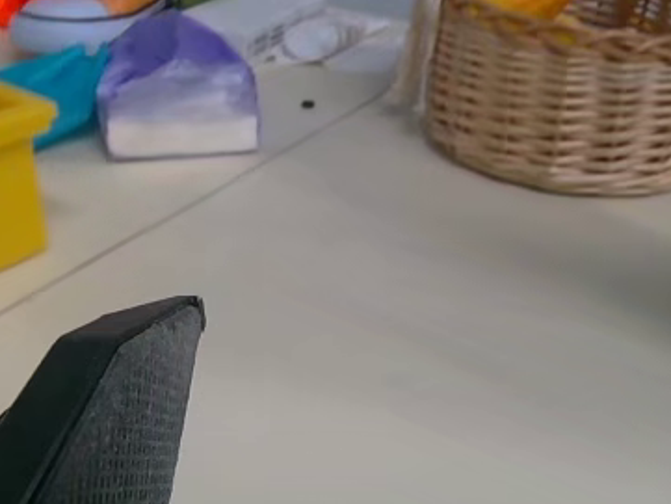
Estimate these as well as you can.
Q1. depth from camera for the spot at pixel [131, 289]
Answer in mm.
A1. It's about 347 millimetres away.

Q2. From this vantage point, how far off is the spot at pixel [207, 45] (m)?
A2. Close to 0.467 metres.

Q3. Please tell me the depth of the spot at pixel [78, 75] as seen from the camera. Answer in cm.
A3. 52.6 centimetres or so.

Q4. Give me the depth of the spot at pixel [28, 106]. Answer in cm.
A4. Looks like 33.3 centimetres.

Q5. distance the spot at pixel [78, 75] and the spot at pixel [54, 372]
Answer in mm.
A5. About 496 millimetres apart.

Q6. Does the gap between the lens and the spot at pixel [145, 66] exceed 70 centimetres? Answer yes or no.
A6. No.

